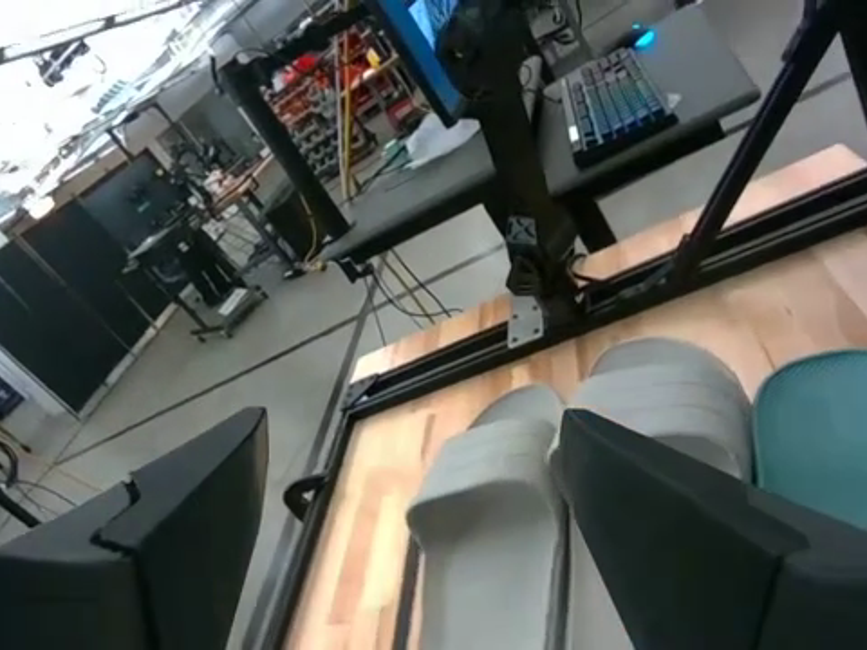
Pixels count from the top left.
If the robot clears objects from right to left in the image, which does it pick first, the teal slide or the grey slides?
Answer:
the teal slide
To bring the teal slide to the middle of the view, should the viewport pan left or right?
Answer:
right
